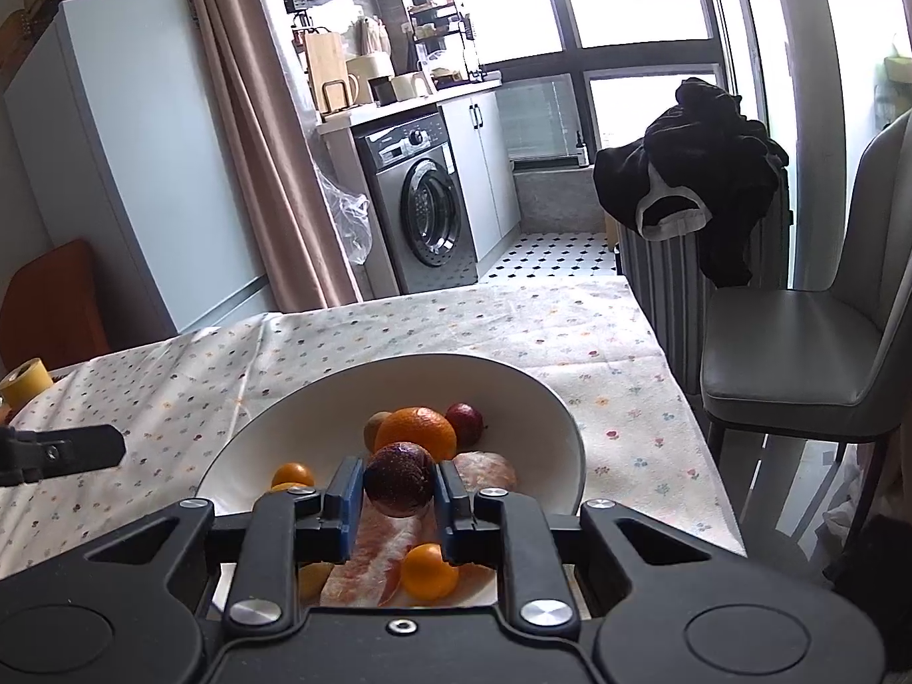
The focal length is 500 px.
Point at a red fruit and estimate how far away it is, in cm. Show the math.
Pixel: (463, 417)
Opposite edges: (457, 403), (476, 443)
Apparent size = sqrt((476 - 457)^2 + (443 - 403)^2) = 44 px
Real size: about 2.5 cm
Depth = focal length * real size / apparent size = 500 * 2.5 / 44 = 28.4 cm
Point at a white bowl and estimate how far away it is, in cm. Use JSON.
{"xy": [315, 426], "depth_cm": 31.1}
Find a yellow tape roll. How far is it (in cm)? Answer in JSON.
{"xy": [30, 378], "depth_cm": 53.1}
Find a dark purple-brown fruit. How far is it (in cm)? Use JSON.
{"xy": [396, 480], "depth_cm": 12.7}
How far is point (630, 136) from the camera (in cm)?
224.8
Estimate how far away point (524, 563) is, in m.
0.070
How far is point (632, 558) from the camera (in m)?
0.066
